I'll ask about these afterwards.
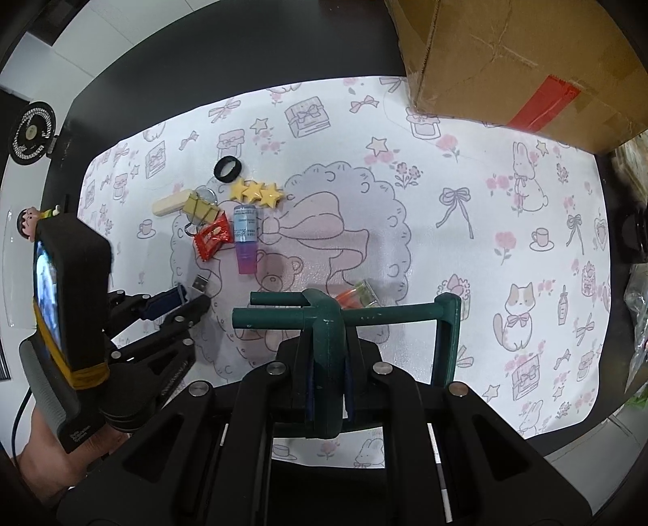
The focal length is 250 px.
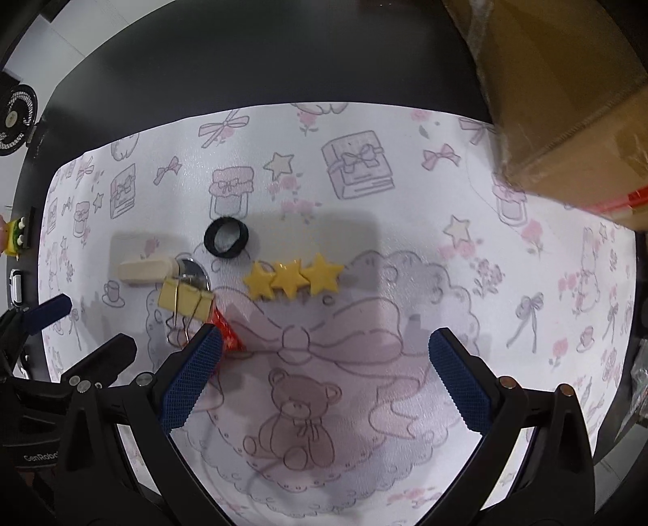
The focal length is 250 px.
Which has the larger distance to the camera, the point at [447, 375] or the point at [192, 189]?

The point at [192, 189].

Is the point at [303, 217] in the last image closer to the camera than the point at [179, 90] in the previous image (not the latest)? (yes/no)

Yes.

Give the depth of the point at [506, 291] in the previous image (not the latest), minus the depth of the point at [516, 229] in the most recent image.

5.7 centimetres.

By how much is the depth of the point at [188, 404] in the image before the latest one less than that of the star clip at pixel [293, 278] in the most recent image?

7.2 centimetres.

